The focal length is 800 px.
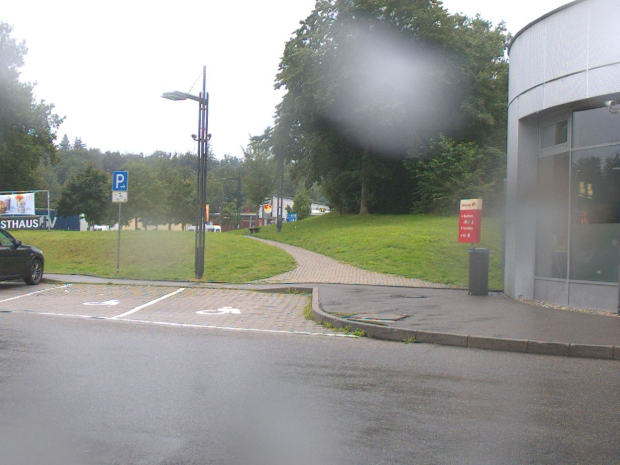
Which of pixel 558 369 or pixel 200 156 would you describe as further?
pixel 200 156

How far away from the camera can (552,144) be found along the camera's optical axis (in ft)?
56.5

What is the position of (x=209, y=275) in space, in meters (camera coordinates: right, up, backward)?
(-2.99, -1.23, -23.88)

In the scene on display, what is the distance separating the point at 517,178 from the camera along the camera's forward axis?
1730cm

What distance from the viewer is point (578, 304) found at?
15453mm

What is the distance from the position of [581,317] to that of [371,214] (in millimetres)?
32981

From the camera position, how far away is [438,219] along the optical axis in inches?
1531

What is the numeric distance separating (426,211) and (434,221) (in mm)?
6123

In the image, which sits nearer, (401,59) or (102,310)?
(102,310)

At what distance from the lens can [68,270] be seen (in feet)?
90.0

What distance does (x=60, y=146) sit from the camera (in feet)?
181

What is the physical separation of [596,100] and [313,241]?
2248cm

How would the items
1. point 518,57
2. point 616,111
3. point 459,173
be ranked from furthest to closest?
point 459,173
point 518,57
point 616,111

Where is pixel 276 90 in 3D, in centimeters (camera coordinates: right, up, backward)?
(-196, 778, -4605)

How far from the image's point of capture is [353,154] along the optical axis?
49311mm

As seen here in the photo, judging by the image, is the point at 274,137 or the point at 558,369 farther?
the point at 274,137

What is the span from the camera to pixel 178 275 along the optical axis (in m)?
24.2

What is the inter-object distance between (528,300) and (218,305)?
6.42 meters

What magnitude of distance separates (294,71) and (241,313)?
97.2 feet

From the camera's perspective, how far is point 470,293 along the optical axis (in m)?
17.6

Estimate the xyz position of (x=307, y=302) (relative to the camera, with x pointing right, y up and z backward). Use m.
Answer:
(-0.06, -1.41, -16.91)

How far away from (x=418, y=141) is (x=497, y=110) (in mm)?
4540

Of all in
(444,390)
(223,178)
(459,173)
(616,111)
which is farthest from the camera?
(223,178)
